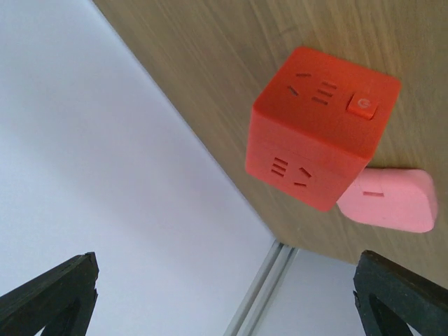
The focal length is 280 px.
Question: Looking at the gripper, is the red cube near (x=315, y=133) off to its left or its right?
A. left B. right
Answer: B

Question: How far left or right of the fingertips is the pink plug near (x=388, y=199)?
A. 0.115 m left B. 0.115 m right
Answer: B

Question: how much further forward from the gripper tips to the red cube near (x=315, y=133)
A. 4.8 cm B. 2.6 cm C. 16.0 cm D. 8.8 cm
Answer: A

